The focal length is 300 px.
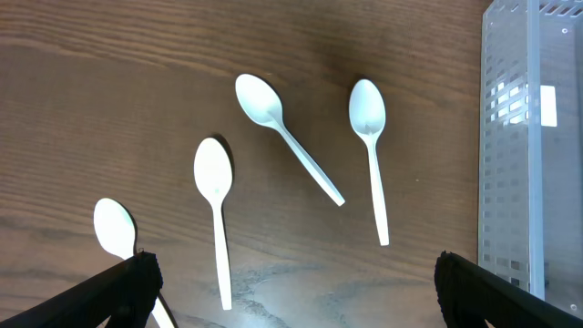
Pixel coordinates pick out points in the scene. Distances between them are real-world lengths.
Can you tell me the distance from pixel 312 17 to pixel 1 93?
0.360 metres

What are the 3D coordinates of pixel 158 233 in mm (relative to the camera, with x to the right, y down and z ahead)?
(-139, 71, 301)

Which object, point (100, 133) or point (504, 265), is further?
point (100, 133)

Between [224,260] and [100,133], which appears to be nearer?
[224,260]

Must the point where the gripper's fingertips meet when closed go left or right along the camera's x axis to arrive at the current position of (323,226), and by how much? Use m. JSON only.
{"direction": "right", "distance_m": 0.031}

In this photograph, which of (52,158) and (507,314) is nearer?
(507,314)

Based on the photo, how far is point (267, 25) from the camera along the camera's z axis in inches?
13.27

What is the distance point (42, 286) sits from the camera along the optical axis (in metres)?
0.294

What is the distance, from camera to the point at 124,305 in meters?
0.079

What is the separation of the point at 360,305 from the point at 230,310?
0.414 ft

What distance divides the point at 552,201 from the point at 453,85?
155 millimetres

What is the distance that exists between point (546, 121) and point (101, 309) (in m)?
0.402

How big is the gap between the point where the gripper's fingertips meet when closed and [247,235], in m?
0.212

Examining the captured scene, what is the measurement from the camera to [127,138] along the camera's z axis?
317 millimetres

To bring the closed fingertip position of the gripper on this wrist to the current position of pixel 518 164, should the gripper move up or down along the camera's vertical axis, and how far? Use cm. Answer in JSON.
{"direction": "up", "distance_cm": 3.4}

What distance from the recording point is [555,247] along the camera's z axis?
0.953ft

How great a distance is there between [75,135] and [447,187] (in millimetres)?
401

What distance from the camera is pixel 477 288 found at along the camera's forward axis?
73 mm

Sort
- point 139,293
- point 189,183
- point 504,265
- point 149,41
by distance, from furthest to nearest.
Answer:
1. point 149,41
2. point 189,183
3. point 504,265
4. point 139,293

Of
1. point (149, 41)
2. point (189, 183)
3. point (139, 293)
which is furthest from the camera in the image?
point (149, 41)

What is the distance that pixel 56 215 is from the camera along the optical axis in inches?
12.03

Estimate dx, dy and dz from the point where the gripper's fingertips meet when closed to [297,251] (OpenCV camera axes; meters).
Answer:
(0.004, 0.053, 0.200)

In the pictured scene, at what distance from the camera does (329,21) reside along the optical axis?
336mm

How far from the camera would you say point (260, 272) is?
0.962 ft

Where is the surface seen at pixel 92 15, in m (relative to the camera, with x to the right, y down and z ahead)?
(-0.236, -0.174, 0.343)

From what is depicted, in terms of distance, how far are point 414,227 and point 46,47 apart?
45.3 centimetres

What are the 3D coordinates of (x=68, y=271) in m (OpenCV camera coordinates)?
(-0.228, 0.108, 0.296)
